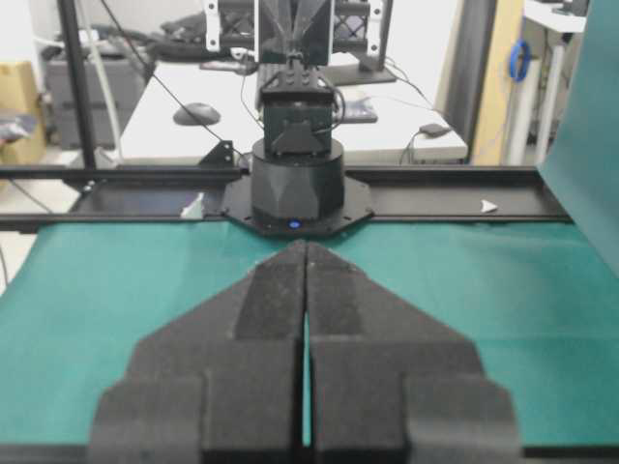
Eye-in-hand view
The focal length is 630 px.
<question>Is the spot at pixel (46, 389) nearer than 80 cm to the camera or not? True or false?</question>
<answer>True</answer>
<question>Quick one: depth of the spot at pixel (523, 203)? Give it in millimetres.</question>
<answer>898 mm</answer>
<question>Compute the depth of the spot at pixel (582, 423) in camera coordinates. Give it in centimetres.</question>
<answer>52 cm</answer>
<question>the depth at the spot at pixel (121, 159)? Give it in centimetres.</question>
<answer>103 cm</answer>
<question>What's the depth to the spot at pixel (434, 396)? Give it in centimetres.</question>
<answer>8 cm</answer>
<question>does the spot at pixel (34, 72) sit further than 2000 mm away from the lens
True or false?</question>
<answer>True</answer>
